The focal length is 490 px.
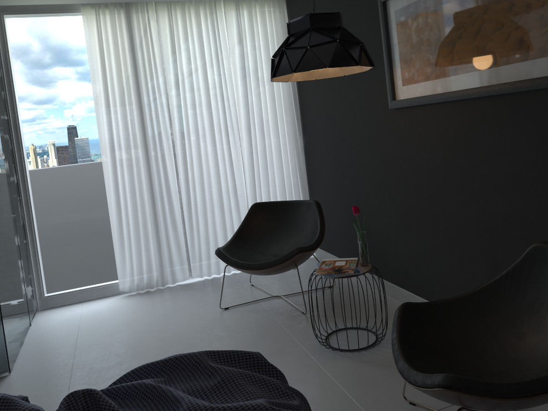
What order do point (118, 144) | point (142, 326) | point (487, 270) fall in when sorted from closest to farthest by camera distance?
1. point (487, 270)
2. point (142, 326)
3. point (118, 144)

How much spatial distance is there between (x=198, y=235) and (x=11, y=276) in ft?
5.11

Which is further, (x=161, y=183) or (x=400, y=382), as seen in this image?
(x=161, y=183)

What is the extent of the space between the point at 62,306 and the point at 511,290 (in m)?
3.54

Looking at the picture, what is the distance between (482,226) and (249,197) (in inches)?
96.3

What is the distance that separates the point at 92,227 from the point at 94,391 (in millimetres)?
3161

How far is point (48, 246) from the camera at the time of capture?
422 cm

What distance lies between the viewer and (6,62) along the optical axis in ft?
12.8

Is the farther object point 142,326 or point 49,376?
point 142,326

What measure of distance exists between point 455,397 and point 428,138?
64.7 inches

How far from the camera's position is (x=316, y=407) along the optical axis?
92.5 inches

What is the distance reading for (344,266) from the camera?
2.91 m

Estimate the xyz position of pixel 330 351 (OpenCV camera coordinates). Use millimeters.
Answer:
(322, 826, 2878)

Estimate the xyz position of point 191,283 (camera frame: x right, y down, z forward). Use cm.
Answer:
(-74, 69, 446)

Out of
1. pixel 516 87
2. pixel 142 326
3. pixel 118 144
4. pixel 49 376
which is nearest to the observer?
pixel 516 87

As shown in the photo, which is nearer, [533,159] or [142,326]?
[533,159]

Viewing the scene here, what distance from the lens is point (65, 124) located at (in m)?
4.14

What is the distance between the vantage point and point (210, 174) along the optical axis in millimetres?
4454

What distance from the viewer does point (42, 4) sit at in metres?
3.92

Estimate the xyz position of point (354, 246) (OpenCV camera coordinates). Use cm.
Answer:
(66, 33, 404)

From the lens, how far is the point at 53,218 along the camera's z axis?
421 centimetres

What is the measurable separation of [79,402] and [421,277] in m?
2.35

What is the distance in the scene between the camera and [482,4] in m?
2.27
